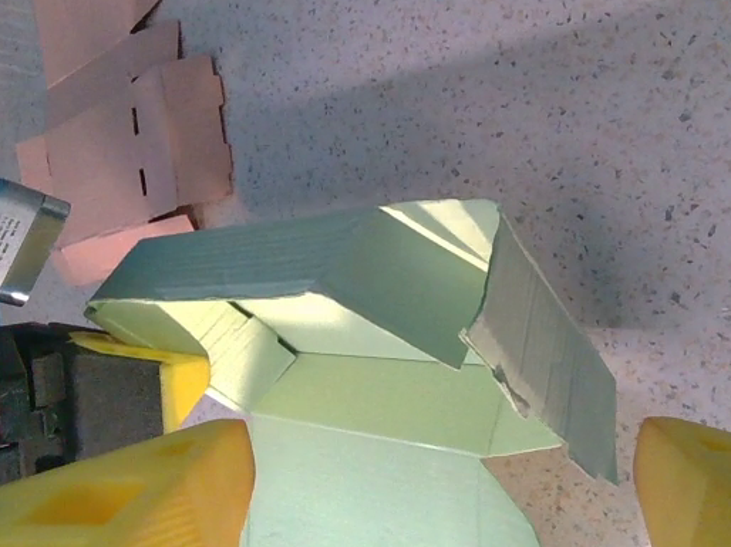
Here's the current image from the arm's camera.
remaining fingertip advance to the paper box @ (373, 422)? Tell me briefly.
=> Approximately 12.0 cm.
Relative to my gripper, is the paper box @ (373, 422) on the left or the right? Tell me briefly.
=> Should be left.
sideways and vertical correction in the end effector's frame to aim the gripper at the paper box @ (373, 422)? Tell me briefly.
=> Go 3.0 cm to the left and 11.3 cm down.
